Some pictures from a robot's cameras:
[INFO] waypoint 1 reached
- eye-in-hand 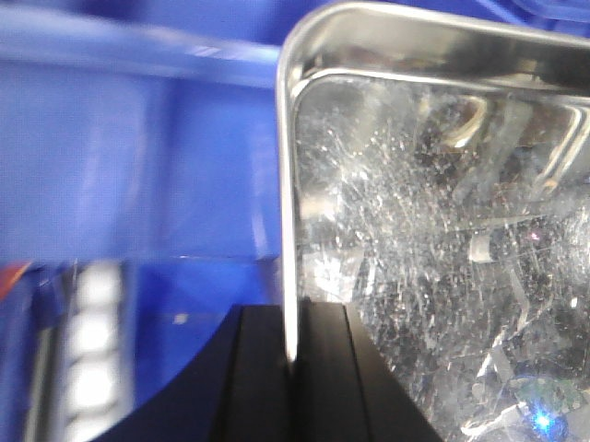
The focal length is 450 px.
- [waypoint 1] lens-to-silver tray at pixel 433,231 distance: 0.188 metres
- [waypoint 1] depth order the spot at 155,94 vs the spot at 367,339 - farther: the spot at 155,94
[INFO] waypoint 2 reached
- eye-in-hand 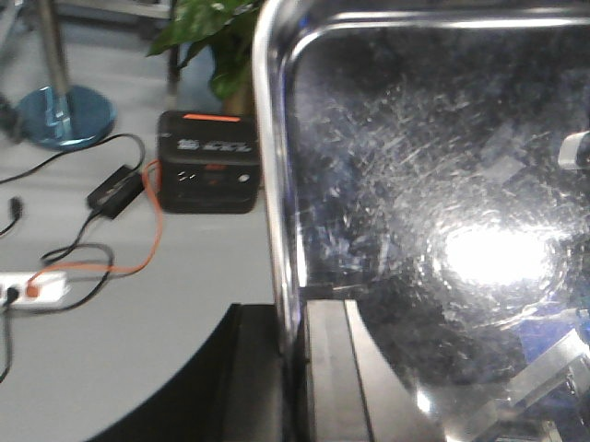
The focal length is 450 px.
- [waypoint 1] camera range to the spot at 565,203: 0.218 metres
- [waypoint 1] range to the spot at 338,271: 0.171 metres
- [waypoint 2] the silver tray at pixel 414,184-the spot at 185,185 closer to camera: the silver tray at pixel 414,184
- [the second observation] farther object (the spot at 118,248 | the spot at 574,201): the spot at 118,248
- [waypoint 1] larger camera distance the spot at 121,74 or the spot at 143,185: the spot at 143,185
